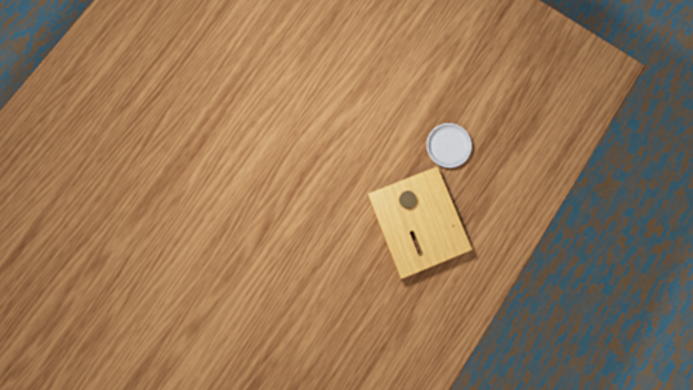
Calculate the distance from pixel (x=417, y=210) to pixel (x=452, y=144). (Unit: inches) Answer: approximately 6in
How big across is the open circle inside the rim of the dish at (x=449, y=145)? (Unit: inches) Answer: approximately 3in
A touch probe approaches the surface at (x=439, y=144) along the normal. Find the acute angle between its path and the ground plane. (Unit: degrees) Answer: approximately 90 deg
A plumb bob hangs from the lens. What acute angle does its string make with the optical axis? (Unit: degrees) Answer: approximately 7 deg
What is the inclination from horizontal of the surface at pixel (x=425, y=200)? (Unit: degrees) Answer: approximately 0 deg
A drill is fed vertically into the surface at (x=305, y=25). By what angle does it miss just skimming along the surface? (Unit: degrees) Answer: approximately 90 deg
